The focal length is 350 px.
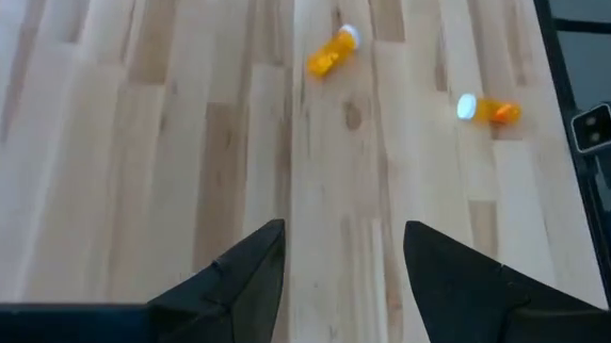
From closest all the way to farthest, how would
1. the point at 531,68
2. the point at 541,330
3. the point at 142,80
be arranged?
the point at 541,330, the point at 142,80, the point at 531,68

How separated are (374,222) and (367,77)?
0.535ft

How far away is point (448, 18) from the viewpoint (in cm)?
42.0

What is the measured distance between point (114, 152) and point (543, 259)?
43.6 cm

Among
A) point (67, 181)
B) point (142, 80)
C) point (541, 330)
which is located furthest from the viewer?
point (142, 80)

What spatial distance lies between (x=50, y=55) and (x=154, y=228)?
8.50 inches

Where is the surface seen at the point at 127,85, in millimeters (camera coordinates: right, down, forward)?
(-181, -87, 360)

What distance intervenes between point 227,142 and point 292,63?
4.54 inches

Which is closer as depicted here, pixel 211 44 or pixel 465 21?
pixel 211 44

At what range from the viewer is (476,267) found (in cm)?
7.1

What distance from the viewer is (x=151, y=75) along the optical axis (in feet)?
1.201

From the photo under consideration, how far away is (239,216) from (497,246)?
0.256 metres

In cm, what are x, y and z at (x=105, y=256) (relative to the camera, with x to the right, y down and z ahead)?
(-17.5, 7.4, 30.7)

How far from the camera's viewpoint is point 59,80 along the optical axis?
0.356 meters

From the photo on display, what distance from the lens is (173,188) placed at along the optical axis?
33.0cm

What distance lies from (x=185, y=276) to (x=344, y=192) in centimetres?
16.6

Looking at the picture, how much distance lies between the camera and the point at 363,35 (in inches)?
15.82

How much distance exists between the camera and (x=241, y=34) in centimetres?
39.0

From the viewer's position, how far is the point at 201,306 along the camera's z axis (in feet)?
0.190

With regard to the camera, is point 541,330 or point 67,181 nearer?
point 541,330

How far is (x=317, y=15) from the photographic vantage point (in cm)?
40.6

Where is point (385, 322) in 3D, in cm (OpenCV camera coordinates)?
(7.3, 13.7, 30.6)

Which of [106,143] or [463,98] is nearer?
[106,143]
